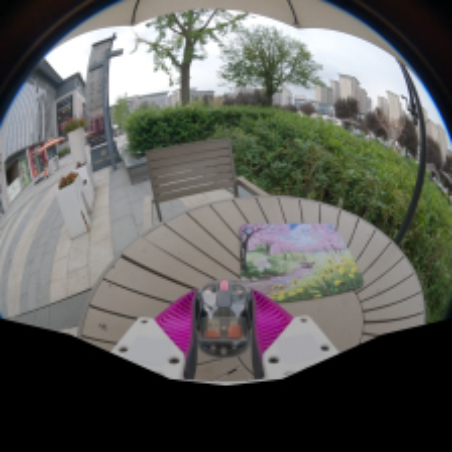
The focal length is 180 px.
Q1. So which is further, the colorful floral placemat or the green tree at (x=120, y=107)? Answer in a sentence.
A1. As for the colorful floral placemat and the green tree at (x=120, y=107), the farther away is the green tree.

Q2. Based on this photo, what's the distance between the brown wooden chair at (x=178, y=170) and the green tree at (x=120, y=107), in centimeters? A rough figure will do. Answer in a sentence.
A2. The brown wooden chair at (x=178, y=170) and the green tree at (x=120, y=107) are 498 cm apart.

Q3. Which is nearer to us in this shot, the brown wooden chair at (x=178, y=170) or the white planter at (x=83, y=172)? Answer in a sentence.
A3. Comparing the brown wooden chair at (x=178, y=170) and the white planter at (x=83, y=172), the smaller distance from the camera belongs to the brown wooden chair.

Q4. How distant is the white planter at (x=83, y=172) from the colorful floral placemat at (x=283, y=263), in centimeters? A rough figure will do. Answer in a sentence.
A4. A straight line from the colorful floral placemat at (x=283, y=263) to the white planter at (x=83, y=172) would be 325 cm long.

